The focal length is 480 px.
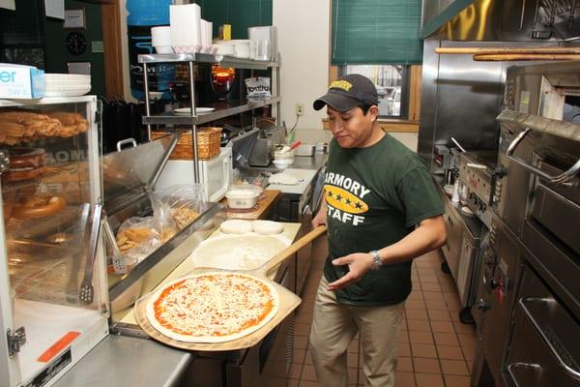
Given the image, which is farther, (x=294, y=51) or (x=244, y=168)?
(x=294, y=51)

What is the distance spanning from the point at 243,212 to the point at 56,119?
156 cm

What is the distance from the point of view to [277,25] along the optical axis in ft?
15.7

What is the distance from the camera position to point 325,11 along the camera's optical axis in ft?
15.2

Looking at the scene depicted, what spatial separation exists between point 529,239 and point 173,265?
139cm

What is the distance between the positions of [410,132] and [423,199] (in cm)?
342

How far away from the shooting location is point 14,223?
122 centimetres

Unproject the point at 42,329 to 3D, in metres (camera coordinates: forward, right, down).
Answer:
(1.26, -0.66, 0.36)

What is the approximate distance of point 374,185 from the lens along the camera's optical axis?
1680mm

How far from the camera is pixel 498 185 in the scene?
219 cm

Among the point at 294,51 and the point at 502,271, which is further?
the point at 294,51

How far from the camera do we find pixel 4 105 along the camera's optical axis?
3.26ft

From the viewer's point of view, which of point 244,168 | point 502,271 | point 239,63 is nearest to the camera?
point 502,271

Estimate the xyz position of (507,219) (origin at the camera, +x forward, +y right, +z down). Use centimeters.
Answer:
(205, 93, 11)

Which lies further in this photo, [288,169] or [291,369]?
[288,169]

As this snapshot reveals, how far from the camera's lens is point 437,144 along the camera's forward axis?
446 cm

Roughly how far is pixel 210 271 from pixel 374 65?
350cm

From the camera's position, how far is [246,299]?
1665 mm

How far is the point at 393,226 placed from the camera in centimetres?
172

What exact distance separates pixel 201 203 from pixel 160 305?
96 centimetres

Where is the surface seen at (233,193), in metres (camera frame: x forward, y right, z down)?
(2.71, -0.32, 0.00)

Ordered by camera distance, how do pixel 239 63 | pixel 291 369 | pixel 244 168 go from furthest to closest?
1. pixel 244 168
2. pixel 239 63
3. pixel 291 369

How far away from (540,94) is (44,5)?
3.20m
